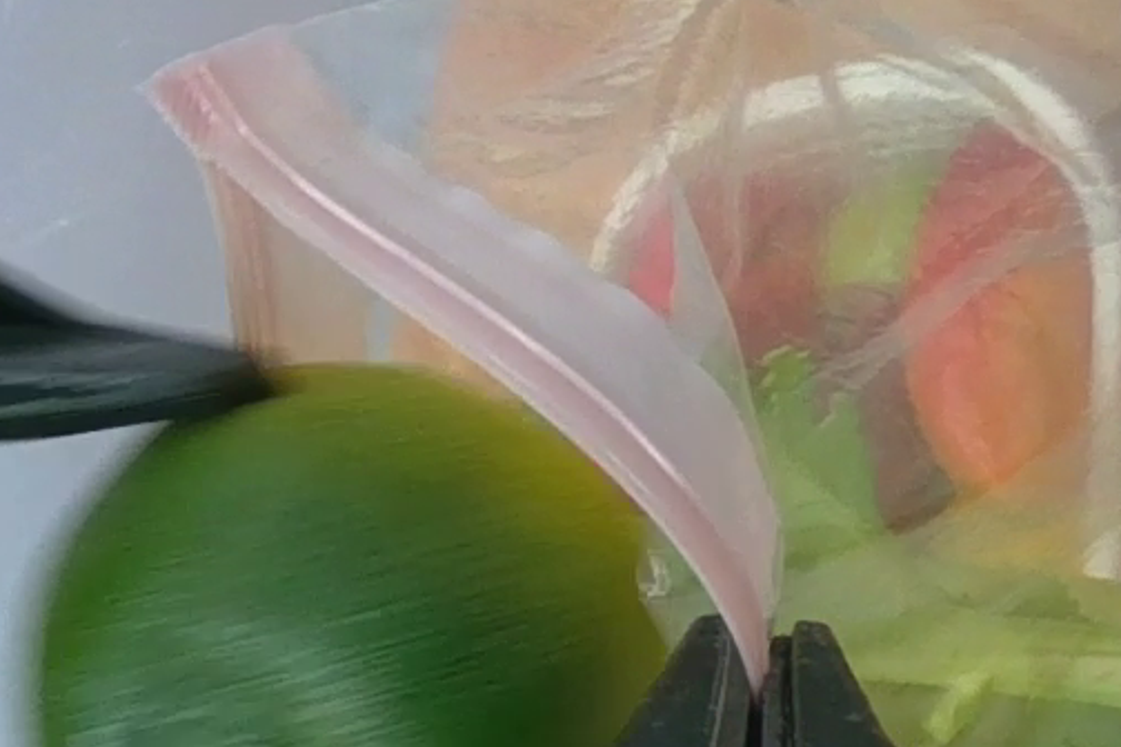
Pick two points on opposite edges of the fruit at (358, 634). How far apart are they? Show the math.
Actual size ≈ 6.7 cm
Endpoints: (40, 645), (652, 625)
Size in pixels = √((652 − 40)² + (645 − 625)²) = 612 px
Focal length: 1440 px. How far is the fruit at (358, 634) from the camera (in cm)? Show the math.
Depth = focal length × actual size ÷ size in pixels = 1440 × 6.7 ÷ 612 = 15.8 cm
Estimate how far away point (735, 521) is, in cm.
14.0
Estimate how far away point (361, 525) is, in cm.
15.2
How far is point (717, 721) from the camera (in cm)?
11.1
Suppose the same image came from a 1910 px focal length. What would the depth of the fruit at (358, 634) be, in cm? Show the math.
Depth = focal length × actual size ÷ size in pixels = 1910 × 6.7 ÷ 612 = 20.9 cm
